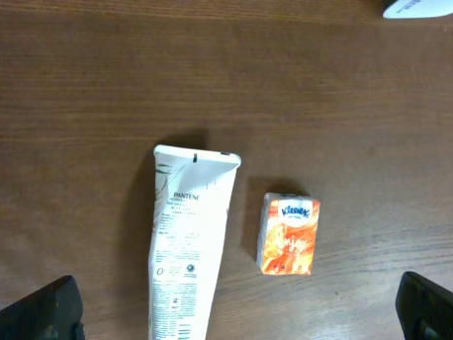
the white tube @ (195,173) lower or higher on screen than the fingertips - Higher.
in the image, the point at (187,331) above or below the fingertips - Below.
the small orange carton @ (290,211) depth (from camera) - 0.299 metres.
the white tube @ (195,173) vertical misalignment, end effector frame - Down 0.042 metres.
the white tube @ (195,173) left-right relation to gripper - Left.
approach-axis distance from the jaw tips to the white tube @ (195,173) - 0.172 metres.
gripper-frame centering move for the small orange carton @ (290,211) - Right 0.046 metres; down 0.086 metres.
